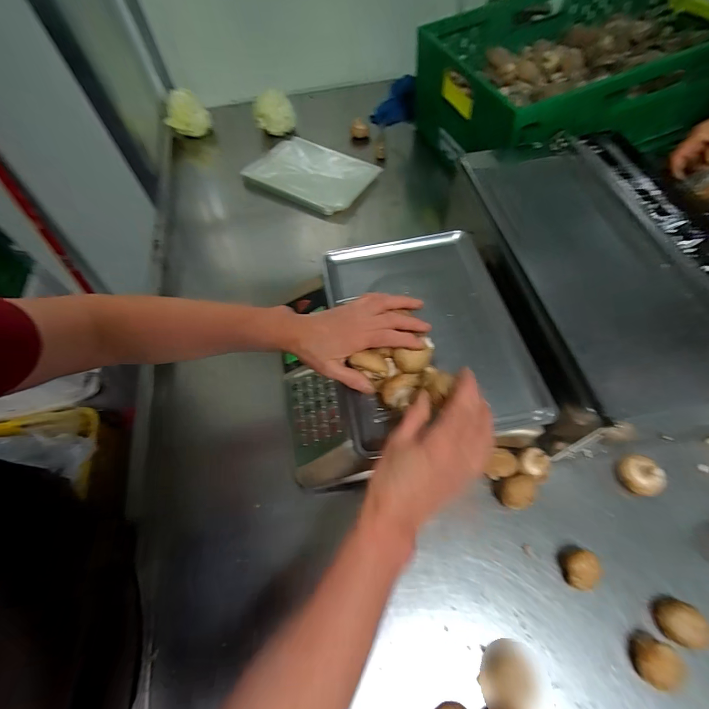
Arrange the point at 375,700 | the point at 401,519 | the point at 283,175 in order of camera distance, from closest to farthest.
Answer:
the point at 401,519 < the point at 375,700 < the point at 283,175

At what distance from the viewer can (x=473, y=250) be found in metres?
0.587

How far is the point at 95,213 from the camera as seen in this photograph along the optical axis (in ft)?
3.433

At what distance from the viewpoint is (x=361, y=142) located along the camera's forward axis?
3.358 ft

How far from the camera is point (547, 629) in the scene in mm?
413

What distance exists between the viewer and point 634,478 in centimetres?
48.2

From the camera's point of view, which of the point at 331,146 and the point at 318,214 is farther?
the point at 331,146

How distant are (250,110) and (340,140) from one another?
11.06 inches

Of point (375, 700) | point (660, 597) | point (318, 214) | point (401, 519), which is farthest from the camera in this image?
point (318, 214)

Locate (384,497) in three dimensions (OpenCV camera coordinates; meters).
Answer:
(0.025, 0.120, 0.300)

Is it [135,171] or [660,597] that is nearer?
[660,597]

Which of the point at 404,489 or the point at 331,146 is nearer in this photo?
the point at 404,489

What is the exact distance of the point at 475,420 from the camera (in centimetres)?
33.0

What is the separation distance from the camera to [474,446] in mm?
322

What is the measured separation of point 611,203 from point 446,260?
0.847ft

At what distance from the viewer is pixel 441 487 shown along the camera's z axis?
30.3 cm

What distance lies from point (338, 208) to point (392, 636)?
78.7 cm

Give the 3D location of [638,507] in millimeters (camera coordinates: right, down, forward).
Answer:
(384, 207, 484)

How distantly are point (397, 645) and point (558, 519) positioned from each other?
0.854ft

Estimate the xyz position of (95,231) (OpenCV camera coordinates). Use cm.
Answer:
(-78.6, -37.2, 108.3)

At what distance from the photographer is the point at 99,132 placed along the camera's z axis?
2.944 ft

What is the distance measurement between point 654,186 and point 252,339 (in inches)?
26.14

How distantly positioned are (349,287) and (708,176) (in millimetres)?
621
